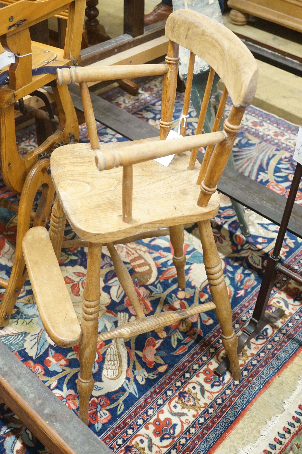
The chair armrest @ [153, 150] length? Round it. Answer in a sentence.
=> The overall length of the chair armrest @ [153, 150] works out to 0.3 metres.
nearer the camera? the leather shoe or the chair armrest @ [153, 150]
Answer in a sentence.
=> Of the leather shoe and the chair armrest @ [153, 150], nearest the camera position is the chair armrest.
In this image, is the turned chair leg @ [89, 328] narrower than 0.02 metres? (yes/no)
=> no
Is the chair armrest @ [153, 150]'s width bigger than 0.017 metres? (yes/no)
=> yes
